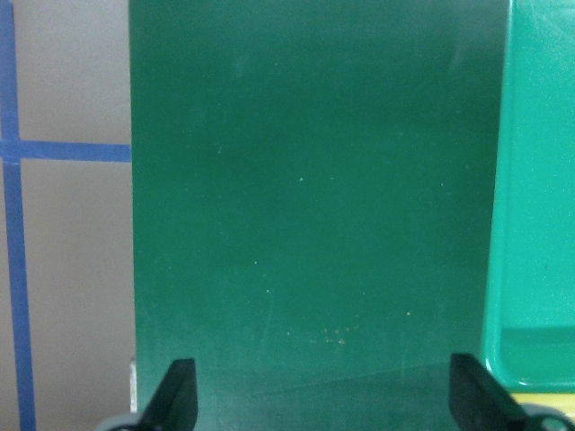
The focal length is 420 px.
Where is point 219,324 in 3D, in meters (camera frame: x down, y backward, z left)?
(0.047, -0.181, 0.030)

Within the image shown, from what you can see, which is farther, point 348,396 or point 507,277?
point 507,277

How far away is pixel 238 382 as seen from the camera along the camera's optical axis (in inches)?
7.25

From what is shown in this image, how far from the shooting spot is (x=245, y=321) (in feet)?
0.594

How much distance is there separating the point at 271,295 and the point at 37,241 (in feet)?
0.505

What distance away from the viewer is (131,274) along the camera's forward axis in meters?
0.248

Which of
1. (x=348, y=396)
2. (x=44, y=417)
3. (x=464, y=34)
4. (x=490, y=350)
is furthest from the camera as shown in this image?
(x=44, y=417)

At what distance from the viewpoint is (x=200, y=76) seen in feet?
0.554

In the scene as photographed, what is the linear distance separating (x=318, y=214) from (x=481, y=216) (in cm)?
6.8

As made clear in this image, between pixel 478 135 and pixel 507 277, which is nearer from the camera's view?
pixel 478 135

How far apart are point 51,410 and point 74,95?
0.629ft

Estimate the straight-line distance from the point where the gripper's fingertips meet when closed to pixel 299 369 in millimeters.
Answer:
27

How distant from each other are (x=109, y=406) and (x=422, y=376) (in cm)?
19.1

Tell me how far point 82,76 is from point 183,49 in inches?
3.83

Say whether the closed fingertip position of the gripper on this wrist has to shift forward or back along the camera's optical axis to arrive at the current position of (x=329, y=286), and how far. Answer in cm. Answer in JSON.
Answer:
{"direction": "forward", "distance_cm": 2.0}

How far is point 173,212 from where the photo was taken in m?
0.175

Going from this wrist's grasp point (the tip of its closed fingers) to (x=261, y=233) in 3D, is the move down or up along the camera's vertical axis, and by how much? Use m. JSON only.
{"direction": "up", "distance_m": 0.050}

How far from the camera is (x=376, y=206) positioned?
17.5cm

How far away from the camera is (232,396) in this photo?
18.5cm

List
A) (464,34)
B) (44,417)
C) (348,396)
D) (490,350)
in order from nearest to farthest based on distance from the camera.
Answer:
(464,34) < (348,396) < (490,350) < (44,417)

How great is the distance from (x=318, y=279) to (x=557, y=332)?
0.177 m

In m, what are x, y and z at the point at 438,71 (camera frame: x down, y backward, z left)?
(-0.058, -0.168, -0.060)

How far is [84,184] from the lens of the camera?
9.41 inches

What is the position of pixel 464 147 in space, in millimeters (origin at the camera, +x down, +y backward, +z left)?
(-28, -172, -72)

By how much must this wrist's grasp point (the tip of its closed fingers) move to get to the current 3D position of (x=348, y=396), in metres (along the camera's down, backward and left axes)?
(0.023, -0.026, -0.014)

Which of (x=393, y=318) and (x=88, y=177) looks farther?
(x=88, y=177)

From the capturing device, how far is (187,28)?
167 millimetres
